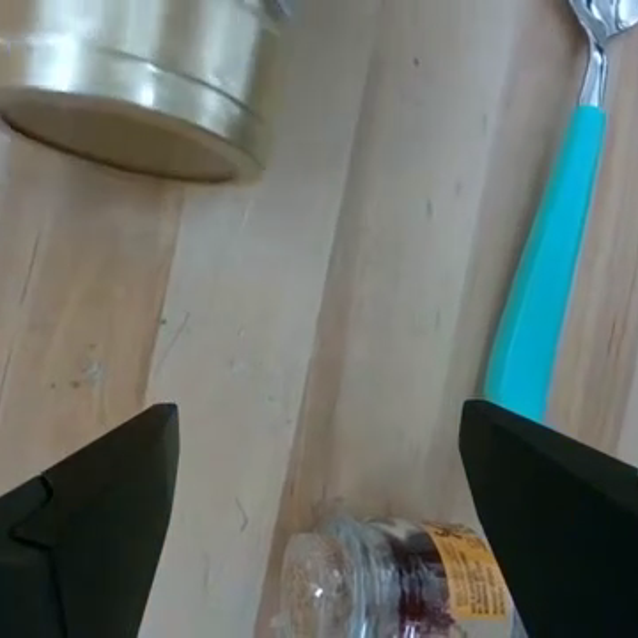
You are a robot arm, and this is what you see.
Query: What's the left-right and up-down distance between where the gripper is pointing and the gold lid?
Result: Translate 36 millimetres to the left and 61 millimetres up.
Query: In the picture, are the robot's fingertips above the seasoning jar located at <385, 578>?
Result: Yes.
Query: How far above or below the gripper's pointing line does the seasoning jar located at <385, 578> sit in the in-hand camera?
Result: About 51 millimetres down.
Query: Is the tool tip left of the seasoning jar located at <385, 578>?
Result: yes
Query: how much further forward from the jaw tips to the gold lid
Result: 15 millimetres more.
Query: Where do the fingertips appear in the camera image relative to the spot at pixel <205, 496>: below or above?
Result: The fingertips appear above the spot at pixel <205, 496> in the camera image.
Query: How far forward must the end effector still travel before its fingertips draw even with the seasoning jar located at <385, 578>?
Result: 14 millimetres ahead.
